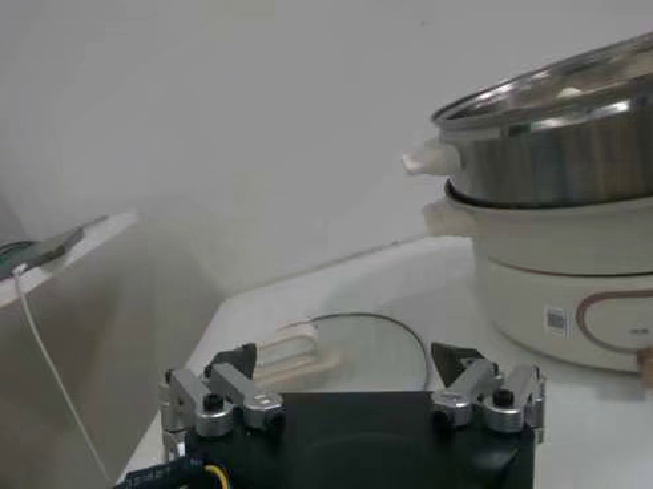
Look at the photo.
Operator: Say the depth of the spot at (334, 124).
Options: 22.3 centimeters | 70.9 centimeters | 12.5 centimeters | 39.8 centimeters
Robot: 70.9 centimeters
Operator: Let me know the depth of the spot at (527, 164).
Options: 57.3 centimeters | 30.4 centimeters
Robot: 30.4 centimeters
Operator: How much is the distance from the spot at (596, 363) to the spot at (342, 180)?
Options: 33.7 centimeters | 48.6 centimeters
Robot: 48.6 centimeters
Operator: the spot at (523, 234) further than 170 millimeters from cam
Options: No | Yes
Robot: Yes
